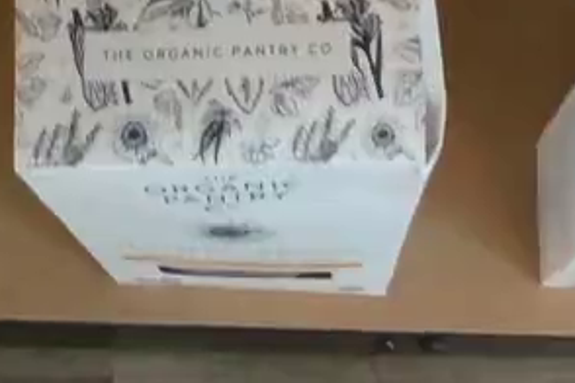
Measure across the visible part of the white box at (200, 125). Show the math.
Real span ≈ 12.3 cm
Endpoints: (16, 122), (442, 129)
Span in pixels = √((442 − 16)² + (129 − 122)²) = 426 px
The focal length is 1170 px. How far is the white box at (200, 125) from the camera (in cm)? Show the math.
Distance from the camera = focal length × real span ÷ span in pixels = 1170 × 12.3 ÷ 426 = 33.8 cm
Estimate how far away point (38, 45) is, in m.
0.342
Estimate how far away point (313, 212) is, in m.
0.381
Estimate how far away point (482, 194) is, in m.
0.515
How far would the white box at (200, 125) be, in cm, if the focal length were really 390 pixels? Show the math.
Distance from the camera = focal length × real span ÷ span in pixels = 390 × 12.3 ÷ 426 = 11.3 cm
